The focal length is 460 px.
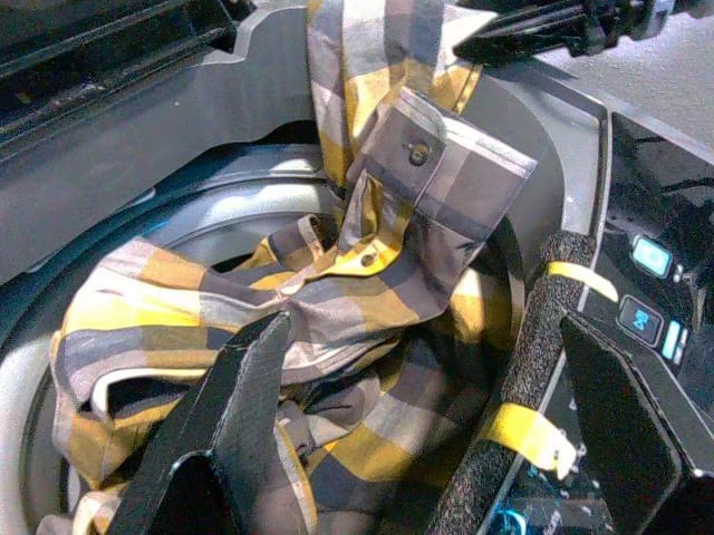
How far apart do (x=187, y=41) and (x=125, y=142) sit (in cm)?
8.1

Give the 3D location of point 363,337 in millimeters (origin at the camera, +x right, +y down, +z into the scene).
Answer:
(1, 42, 273)

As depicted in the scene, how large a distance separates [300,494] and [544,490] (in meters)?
0.129

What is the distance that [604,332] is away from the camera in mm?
93

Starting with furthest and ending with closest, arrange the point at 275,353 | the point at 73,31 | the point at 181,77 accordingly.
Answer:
the point at 181,77, the point at 73,31, the point at 275,353

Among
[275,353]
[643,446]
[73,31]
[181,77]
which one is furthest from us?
[181,77]

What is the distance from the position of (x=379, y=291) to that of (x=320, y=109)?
16.5cm

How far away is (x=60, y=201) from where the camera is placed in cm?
27.1

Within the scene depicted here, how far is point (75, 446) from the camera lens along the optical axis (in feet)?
0.962

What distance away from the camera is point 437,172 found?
0.864ft

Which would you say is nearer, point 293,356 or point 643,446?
point 643,446

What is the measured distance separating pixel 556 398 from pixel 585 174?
0.143 metres

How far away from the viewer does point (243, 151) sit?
0.394m

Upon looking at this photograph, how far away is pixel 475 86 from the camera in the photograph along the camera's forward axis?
29.4 centimetres

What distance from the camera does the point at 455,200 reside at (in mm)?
263

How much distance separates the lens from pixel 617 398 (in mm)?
80

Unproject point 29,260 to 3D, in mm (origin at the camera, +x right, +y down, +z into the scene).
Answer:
(-203, -4, 272)

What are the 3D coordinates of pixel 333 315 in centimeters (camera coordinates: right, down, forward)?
(-1.7, 2.9, 26.5)

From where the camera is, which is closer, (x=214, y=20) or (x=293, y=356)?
(x=293, y=356)

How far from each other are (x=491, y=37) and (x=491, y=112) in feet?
0.146

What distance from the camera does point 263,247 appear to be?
17.59 inches

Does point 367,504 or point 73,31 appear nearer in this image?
point 73,31

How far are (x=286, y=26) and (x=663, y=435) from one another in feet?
1.125
